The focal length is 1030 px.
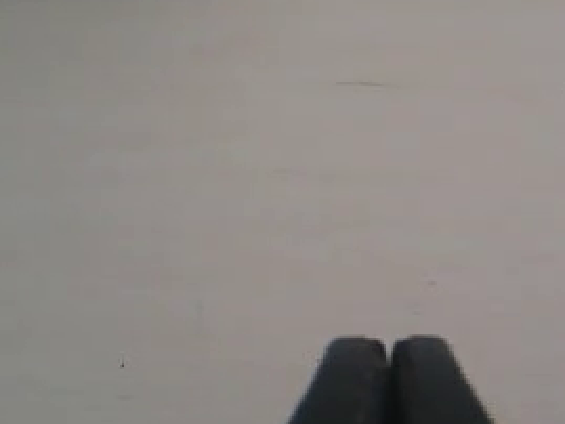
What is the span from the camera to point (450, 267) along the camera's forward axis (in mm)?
422

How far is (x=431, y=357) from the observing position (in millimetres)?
109

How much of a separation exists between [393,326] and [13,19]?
37.0 centimetres

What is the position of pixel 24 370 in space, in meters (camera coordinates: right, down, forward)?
(-0.093, 0.057, 0.398)

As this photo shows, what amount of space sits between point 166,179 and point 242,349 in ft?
0.41

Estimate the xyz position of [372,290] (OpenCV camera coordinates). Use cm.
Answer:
(3.6, 3.1, 41.6)

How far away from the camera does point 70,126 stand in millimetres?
542

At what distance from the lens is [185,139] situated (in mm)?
522

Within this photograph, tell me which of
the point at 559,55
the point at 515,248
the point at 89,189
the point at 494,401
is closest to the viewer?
the point at 494,401

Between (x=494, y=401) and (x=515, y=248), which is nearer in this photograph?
(x=494, y=401)

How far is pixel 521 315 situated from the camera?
39.5 centimetres

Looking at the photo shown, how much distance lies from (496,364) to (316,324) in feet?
0.23

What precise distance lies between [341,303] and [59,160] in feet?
0.58

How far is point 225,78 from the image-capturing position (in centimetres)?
57.4

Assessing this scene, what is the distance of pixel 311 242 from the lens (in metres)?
0.45

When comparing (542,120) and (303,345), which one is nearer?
(303,345)

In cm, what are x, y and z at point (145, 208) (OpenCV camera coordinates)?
(-6.1, -0.2, 47.6)

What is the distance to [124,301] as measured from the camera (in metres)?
0.42

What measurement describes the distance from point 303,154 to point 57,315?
5.69 inches

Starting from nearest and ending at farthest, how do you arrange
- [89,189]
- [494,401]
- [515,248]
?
[494,401] → [515,248] → [89,189]

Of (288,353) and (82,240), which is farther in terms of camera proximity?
(82,240)

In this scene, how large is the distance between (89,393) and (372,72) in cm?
26.0

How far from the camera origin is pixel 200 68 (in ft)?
1.92
